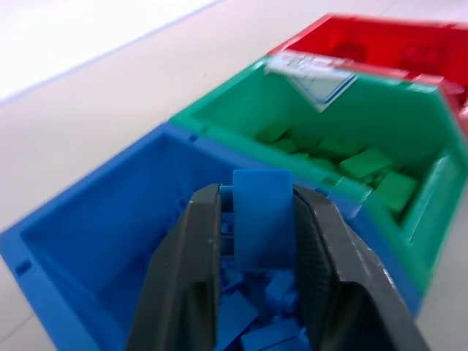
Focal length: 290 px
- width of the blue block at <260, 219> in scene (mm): 18
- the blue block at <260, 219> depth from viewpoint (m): 0.085
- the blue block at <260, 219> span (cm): 3.0
